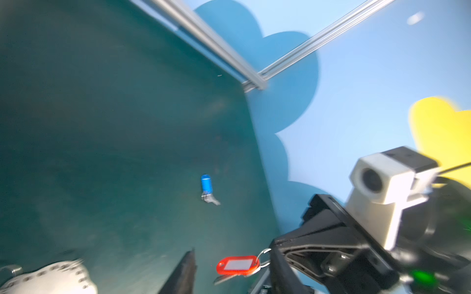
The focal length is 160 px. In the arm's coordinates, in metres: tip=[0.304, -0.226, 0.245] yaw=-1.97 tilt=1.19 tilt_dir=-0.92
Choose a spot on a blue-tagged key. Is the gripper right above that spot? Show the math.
Blue-tagged key: at (206, 186)
Spot straight below the gripper: (94, 256)
Error right in the picture ~ 0.187 m
Error up in the picture ~ 0.140 m
Picture right, in the arm's axes = (cos(yaw), sin(yaw)) = (cos(-1.97), sin(-1.97)) = (-0.389, -0.921)
Picture up, in the arm's axes = (-sin(yaw), cos(yaw)) = (0.921, -0.389)
Move = error right * picture right + error up * picture up = 0.187 * (-0.389, -0.921) + 0.140 * (0.921, -0.389) = (0.056, -0.227) m
New position = tip + move = (0.304, -0.226) + (0.056, -0.227) = (0.360, -0.453) m
Distance to move = sqrt(0.056**2 + (-0.227)**2) = 0.234 m
Lined up (within 0.02 m)? 0.234 >= 0.02, so no
